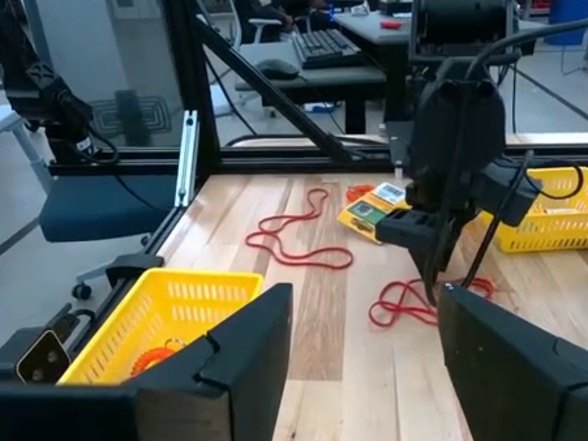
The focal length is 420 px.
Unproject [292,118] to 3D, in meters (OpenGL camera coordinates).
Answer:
(-0.001, 0.155, -0.646)

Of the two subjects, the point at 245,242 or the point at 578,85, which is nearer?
the point at 245,242

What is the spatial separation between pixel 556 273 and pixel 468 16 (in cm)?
28.5

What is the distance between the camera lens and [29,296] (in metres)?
1.81

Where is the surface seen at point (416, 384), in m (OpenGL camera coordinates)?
(0.099, -0.132, -0.332)

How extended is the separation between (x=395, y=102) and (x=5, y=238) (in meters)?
2.13

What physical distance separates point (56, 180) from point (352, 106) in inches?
40.05

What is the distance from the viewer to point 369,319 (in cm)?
40.0

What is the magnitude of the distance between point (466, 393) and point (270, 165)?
0.63m

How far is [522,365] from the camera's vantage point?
0.211 ft

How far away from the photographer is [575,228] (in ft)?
1.46

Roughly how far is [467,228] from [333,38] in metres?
0.91

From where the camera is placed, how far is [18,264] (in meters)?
2.03

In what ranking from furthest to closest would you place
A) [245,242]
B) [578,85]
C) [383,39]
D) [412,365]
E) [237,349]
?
[578,85], [383,39], [245,242], [412,365], [237,349]

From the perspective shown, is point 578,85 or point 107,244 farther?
point 578,85

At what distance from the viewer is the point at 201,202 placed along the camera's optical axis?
0.63 meters

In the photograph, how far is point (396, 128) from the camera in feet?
2.55

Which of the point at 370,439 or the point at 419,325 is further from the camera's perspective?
the point at 419,325

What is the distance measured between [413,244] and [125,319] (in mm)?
246

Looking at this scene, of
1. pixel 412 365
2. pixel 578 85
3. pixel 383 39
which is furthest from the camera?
pixel 578 85

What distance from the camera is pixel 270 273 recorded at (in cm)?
47.4

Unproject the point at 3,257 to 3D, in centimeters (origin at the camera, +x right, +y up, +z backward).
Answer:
(-136.7, -17.6, -208.5)

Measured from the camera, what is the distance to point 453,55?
1.038ft
